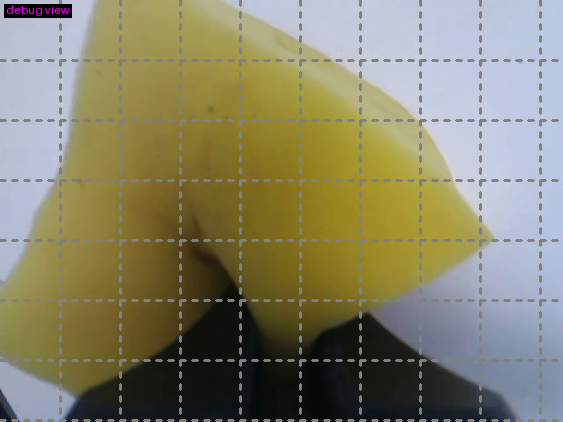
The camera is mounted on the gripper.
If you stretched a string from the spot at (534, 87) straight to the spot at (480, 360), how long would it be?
7.9 centimeters.
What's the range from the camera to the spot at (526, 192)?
11.8 centimeters.
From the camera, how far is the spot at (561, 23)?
11.1 centimeters.
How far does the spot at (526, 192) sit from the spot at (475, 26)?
4.8 centimeters.
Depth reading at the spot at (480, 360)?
13.1 centimeters.
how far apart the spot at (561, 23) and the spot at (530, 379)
9.7 centimeters.
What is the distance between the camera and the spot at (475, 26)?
12.1 centimeters.
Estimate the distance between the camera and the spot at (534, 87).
11.5 centimeters.
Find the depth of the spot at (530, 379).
12.4 centimeters.
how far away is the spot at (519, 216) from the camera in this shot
12.0 centimeters.
